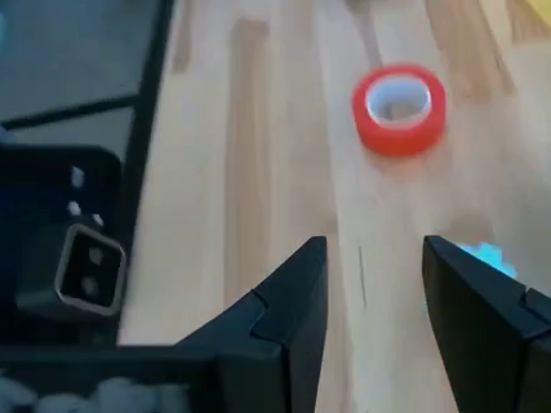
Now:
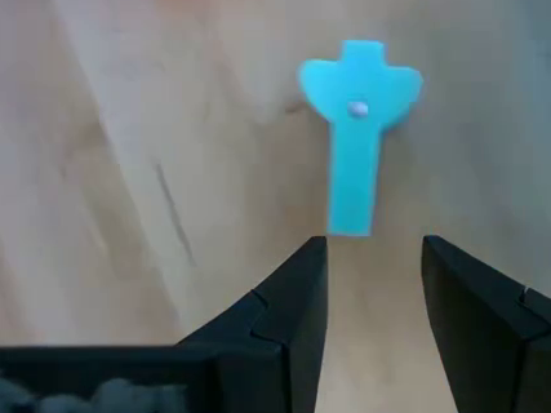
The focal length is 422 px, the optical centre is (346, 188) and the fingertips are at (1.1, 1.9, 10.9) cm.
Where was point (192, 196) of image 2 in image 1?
[375, 269]
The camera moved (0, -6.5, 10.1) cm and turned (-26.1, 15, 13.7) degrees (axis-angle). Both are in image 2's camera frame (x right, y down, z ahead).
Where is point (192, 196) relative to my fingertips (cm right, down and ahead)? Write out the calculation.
Same point in image 1: (375, 269)
Lens distortion: small
Corrected for the turn = (375, 269) rotated by (26.1, -15, -13.7) degrees = (257, 78)
Shift in y = 78 - 196 = -118 px
Pixels from centre = 78 - 188 = -110 px
Depth = (focal length * move down - pixels from centre * move ahead) / shift = (422 * (-6.5) - (-110) * 10.1) / (-118) = (-2743 - (-1111)) / (-118) = -1632 / (-118) = 13.8 cm
Right of the camera = (x - centre x) * depth / focal length = (192 - 346) * 13.8 / 422 = -5.0 cm
Down from the camera = (y - centre y) * depth / focal length = (196 - 188) * 13.8 / 422 = 0.3 cm
From the fingertips = (right, down, depth) - fingertips = (-5.0, 0.3, 13.8) - (1.1, 1.9, 10.9) = (-6.1, -1.6, 2.9) cm
Would closing now pinch that exact spot? no
